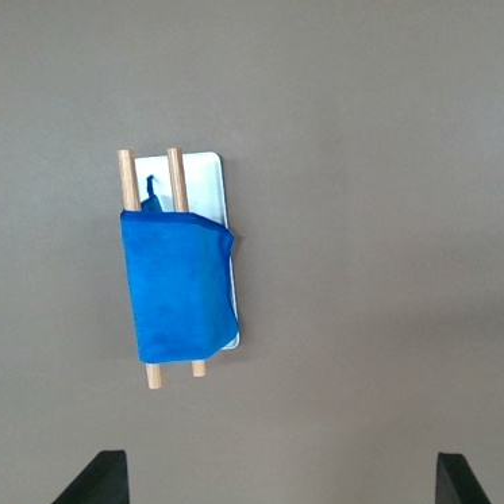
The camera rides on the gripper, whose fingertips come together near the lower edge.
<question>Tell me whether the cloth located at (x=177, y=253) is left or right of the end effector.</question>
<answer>left</answer>
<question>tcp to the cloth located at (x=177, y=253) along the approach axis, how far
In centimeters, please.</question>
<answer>37.1 cm</answer>
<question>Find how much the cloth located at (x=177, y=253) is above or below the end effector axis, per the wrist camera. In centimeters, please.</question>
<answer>6.4 cm up</answer>
